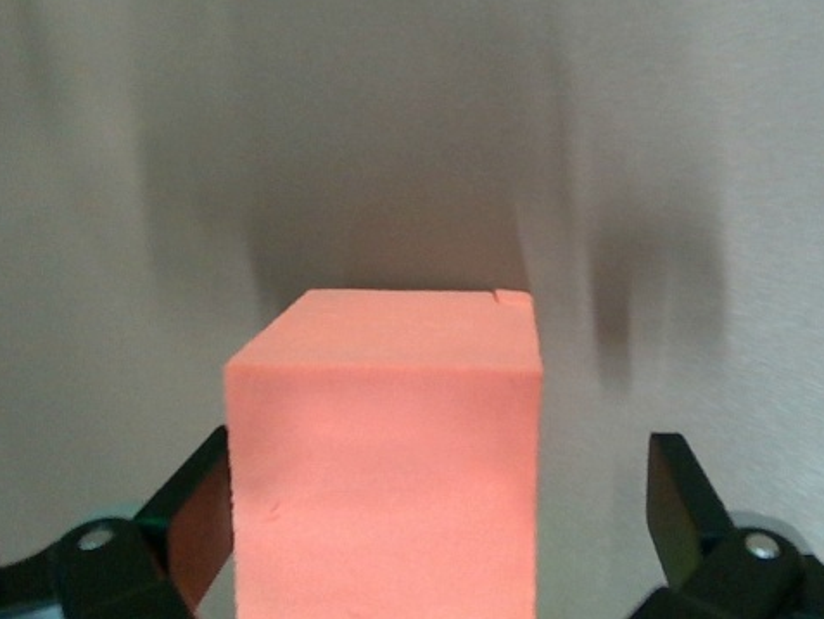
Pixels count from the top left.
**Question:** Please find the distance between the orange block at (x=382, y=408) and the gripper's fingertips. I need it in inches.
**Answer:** Estimated at 2.0 in.

